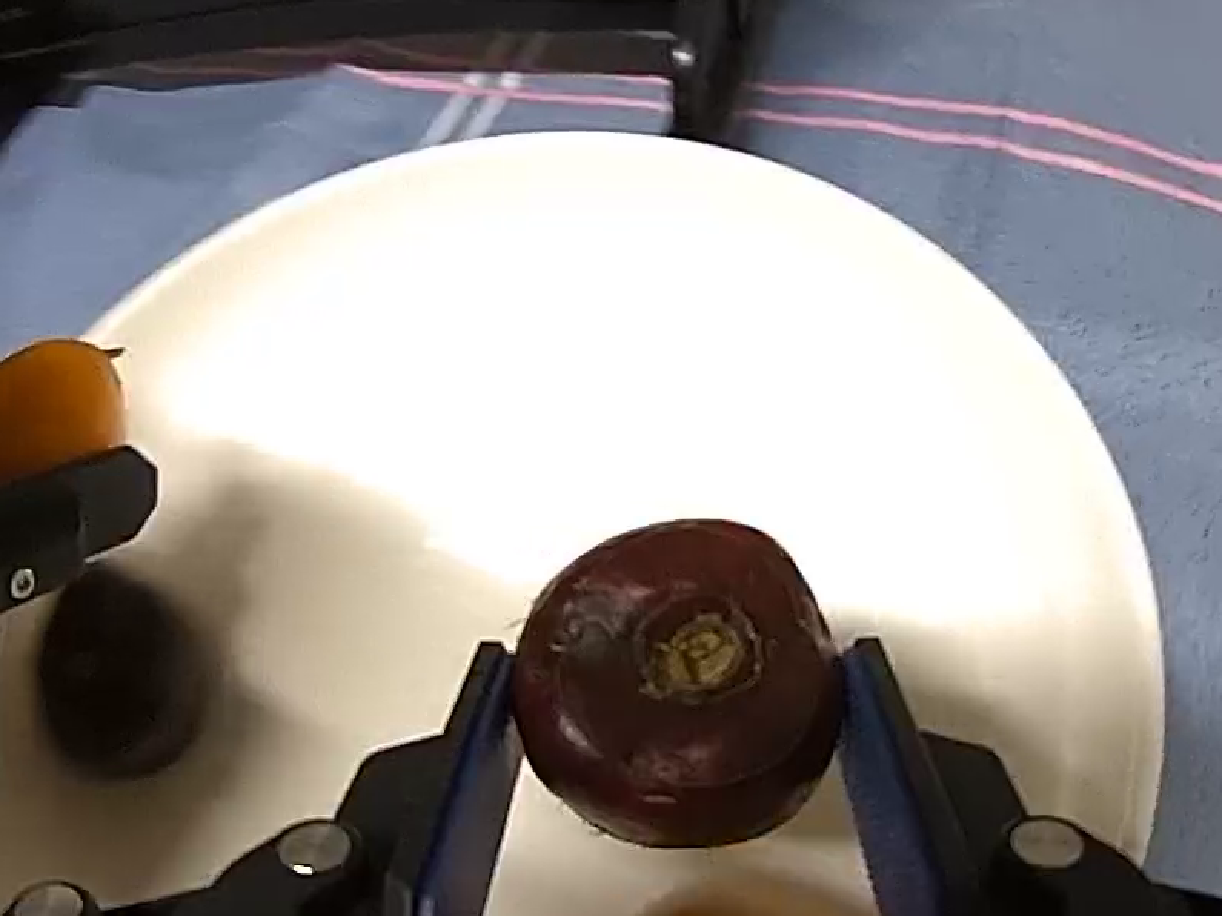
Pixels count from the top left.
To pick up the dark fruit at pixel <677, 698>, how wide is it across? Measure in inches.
1.5
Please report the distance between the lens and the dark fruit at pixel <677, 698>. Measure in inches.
4.1
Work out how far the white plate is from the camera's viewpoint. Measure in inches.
8.6
